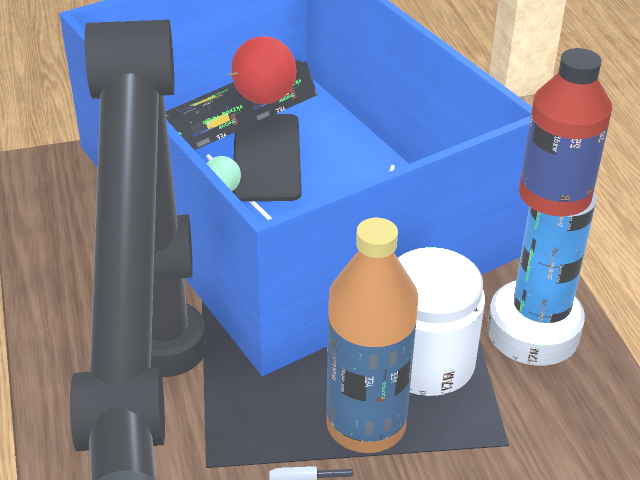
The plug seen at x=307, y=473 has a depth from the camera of eighty-nine centimetres.
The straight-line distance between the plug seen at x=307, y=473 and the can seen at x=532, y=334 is twenty-four centimetres.
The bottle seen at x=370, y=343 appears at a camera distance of eighty-four centimetres.
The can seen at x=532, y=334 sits ninety-eight centimetres from the camera.
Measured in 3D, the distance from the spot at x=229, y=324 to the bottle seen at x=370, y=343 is twenty-one centimetres.
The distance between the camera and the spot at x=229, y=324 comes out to one hundred one centimetres.
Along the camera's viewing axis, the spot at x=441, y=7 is three hundred ten centimetres out.
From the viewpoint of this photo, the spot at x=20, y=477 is ninety centimetres away.
